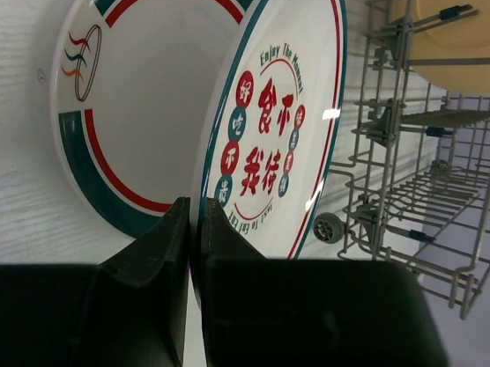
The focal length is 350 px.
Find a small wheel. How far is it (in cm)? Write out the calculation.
Pixel: (328, 224)
Endpoints: (328, 213), (328, 243)
Apparent size = 243 − 213 = 30 px
True size ≈ 3.4 cm
Distance from the camera = focal length × true size ÷ apparent size = 350 × 3.4 ÷ 30 = 39.7 cm
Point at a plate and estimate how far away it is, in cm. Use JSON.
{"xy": [270, 132], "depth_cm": 20.1}
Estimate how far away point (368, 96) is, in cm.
41.9
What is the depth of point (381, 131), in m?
0.33
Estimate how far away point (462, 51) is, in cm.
31.3
